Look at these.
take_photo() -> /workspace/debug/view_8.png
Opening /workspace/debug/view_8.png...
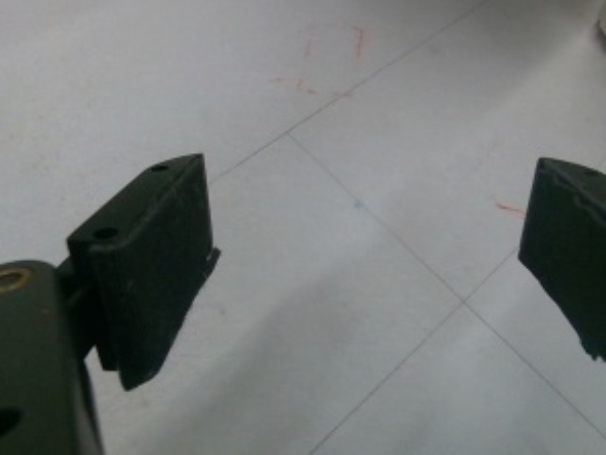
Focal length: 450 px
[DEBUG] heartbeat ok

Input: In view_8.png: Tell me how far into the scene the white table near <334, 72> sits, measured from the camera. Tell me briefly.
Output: Around 19.1 cm.
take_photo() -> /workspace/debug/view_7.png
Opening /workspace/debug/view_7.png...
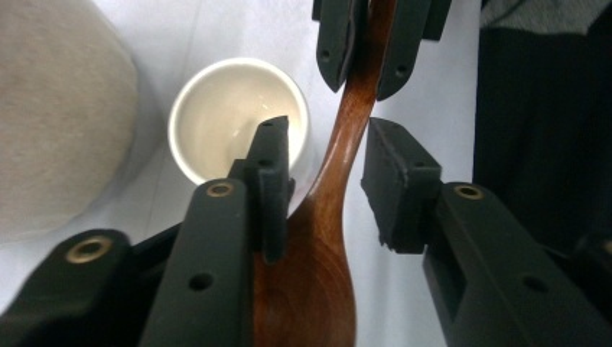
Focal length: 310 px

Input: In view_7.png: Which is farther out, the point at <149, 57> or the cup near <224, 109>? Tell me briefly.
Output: It's the point at <149, 57>.
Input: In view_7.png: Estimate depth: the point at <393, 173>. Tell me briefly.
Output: Maybe 8.3 cm.
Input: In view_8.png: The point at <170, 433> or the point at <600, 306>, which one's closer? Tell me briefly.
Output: The closer one is the point at <600, 306>.
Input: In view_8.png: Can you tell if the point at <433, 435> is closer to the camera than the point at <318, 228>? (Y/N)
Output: Y
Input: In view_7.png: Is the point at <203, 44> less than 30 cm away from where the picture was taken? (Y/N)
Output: Y
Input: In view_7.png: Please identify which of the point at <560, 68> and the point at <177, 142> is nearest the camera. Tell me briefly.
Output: It's the point at <177, 142>.
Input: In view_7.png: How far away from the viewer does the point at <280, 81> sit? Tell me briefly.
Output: Roughly 14.2 cm.
